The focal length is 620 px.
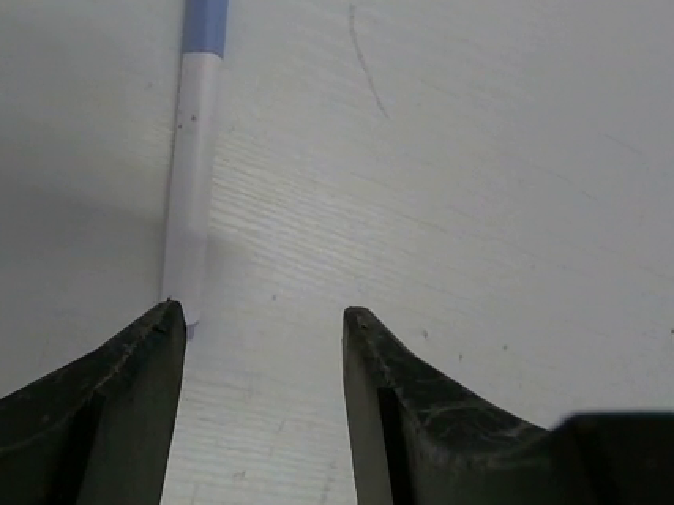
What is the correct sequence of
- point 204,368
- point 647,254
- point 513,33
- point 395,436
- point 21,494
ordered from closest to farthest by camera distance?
point 21,494, point 395,436, point 204,368, point 513,33, point 647,254

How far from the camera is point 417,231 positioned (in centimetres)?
23.3

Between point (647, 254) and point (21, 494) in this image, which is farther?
point (647, 254)

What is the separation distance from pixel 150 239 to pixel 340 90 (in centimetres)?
8.2

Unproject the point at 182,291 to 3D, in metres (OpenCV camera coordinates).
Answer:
(-0.052, 0.013, 0.203)

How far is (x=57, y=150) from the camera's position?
18.6 centimetres

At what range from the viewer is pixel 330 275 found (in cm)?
22.4

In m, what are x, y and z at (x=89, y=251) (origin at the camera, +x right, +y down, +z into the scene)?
(-0.080, 0.000, 0.193)

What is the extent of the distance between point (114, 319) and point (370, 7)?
0.14 m

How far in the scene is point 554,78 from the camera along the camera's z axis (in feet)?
0.80

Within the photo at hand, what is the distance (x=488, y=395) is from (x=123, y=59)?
0.610 ft

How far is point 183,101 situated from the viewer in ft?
0.63

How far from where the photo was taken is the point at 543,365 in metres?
0.26

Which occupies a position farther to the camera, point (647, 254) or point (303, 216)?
point (647, 254)

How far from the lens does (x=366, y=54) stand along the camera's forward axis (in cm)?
21.7

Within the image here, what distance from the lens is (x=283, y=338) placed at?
0.724ft

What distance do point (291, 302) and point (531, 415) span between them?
4.62 inches

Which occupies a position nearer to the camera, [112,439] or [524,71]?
[112,439]

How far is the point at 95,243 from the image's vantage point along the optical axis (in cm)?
19.3

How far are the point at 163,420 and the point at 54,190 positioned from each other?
96 mm

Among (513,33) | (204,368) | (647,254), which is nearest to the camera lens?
(204,368)

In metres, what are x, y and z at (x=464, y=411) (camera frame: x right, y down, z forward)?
(0.017, 0.021, 0.085)

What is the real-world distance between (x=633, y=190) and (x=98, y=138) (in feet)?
0.69
